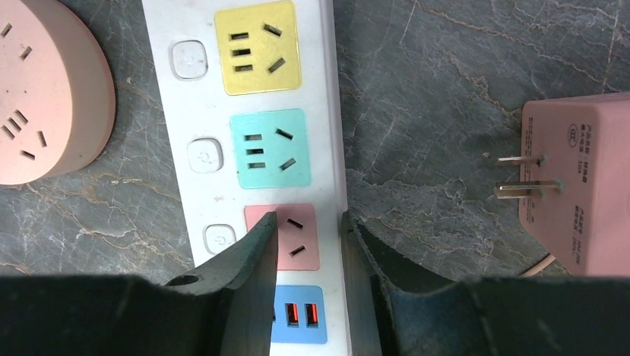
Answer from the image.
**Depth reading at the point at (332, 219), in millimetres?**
148 millimeters

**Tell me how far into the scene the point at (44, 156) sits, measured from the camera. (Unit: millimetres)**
165 millimeters

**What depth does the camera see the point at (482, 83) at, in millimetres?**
151 millimeters

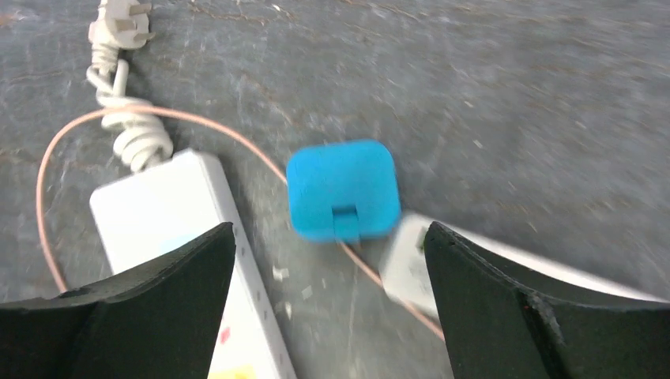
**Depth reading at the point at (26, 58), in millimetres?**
244 millimeters

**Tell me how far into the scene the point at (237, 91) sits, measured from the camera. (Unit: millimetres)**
231 millimeters

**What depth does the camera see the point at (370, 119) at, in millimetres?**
223 millimeters

